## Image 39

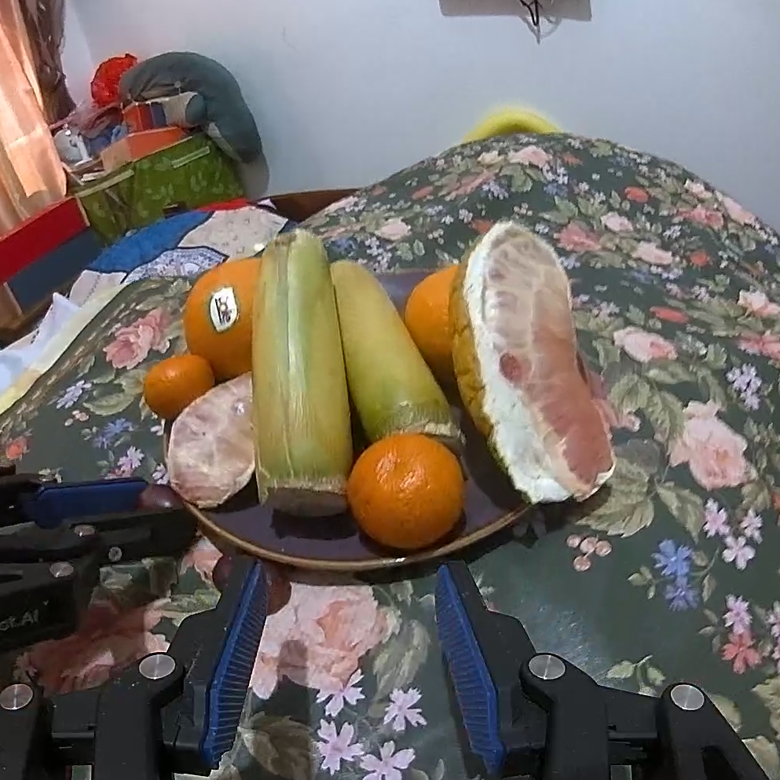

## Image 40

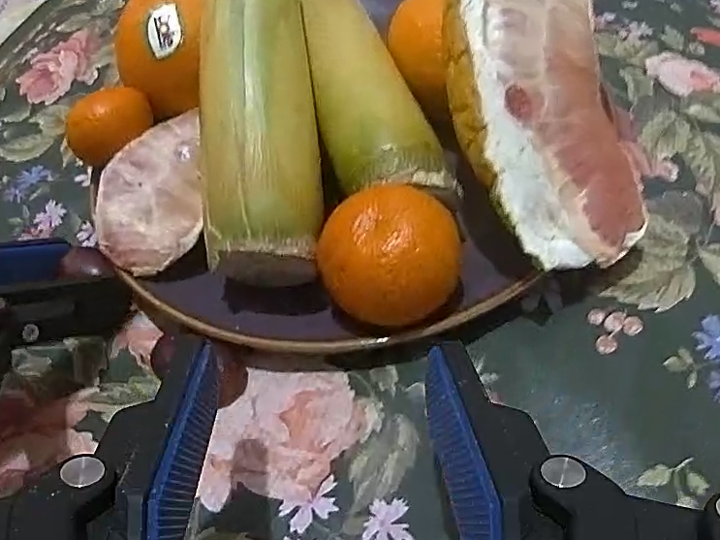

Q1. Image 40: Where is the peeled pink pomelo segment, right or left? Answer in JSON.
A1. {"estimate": "left"}

